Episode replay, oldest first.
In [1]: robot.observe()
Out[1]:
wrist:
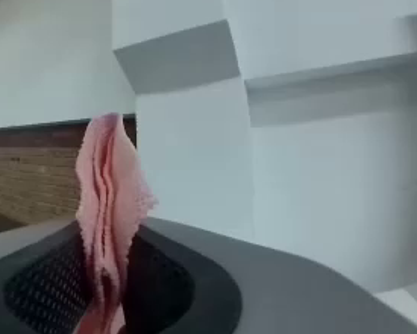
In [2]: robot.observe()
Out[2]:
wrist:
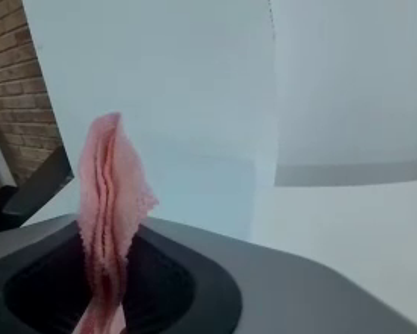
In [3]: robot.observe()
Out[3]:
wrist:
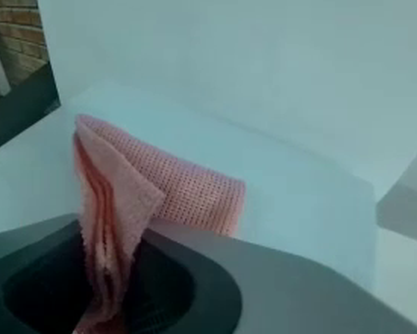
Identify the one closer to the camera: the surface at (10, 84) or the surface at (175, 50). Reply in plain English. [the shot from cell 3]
The surface at (175, 50) is nearer the lens.
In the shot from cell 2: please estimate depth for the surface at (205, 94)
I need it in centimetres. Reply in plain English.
Its depth is about 30.8 centimetres.
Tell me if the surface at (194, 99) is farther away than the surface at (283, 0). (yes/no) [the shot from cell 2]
No.
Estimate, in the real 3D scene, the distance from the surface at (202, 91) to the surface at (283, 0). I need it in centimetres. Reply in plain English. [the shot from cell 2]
Roughly 25.8 centimetres.
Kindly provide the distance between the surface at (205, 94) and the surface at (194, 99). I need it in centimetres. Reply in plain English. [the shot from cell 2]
About 1.7 centimetres, straight-line.
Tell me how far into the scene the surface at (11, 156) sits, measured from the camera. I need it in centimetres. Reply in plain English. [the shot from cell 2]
About 82.7 centimetres.
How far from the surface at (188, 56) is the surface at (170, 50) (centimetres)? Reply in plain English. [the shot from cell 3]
1.7 centimetres or so.
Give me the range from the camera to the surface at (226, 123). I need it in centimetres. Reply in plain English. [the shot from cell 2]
I'd say 32.8 centimetres.
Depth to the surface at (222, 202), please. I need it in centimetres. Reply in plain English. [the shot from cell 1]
Roughly 79.5 centimetres.
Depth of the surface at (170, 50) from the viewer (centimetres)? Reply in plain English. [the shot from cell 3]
Roughly 17.7 centimetres from the viewpoint.
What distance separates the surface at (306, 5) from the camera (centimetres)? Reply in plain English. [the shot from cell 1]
Roughly 73.2 centimetres.
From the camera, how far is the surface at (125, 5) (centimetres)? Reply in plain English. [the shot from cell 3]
Looks like 15.7 centimetres.
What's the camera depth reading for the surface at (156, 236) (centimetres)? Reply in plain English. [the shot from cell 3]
Depth: 9.7 centimetres.
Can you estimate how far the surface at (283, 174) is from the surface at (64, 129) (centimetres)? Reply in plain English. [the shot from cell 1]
roughly 113.8 centimetres
